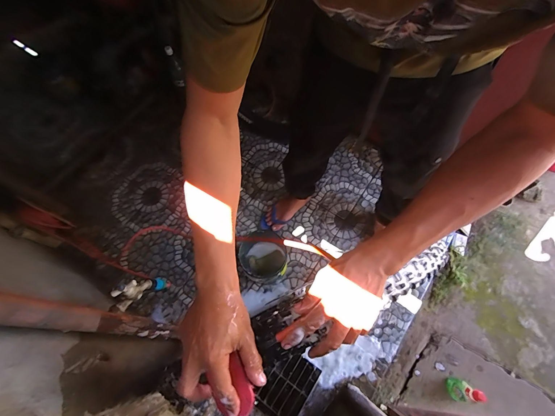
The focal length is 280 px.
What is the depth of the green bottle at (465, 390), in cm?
90.0
